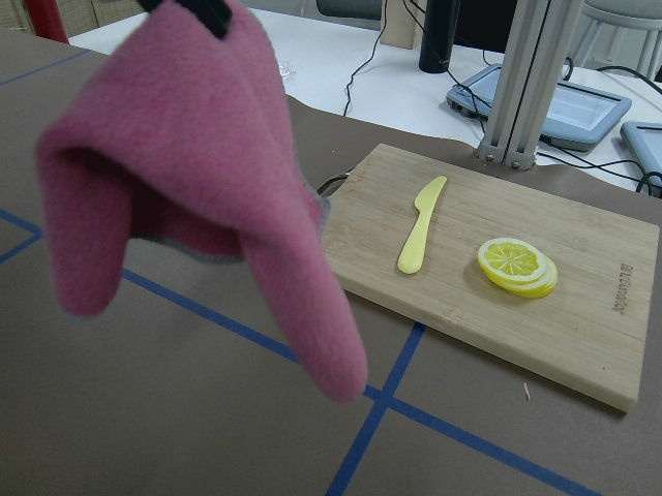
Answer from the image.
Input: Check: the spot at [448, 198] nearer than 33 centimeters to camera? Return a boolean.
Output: false
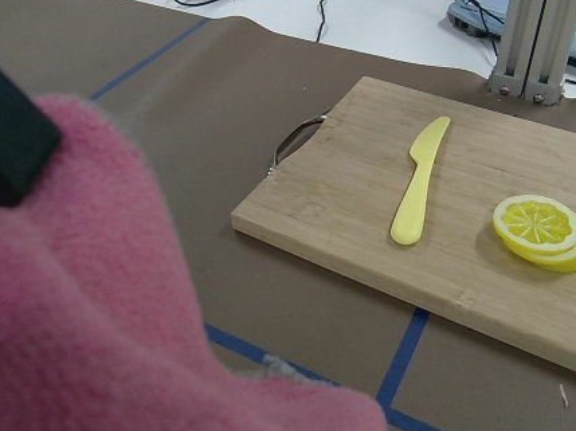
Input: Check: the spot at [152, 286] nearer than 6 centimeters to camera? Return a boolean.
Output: false
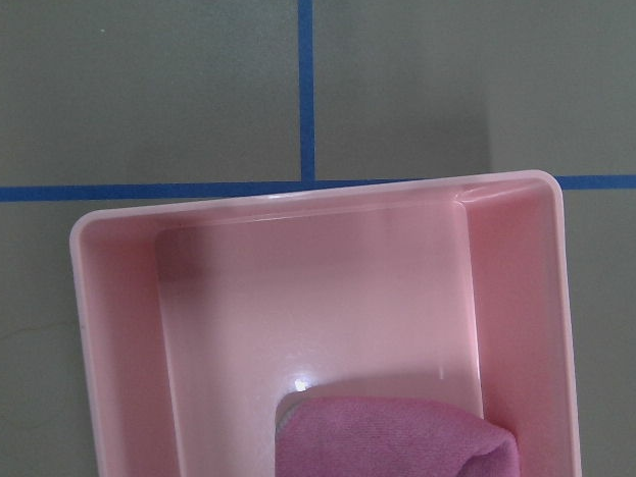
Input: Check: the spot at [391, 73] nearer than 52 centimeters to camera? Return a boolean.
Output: true
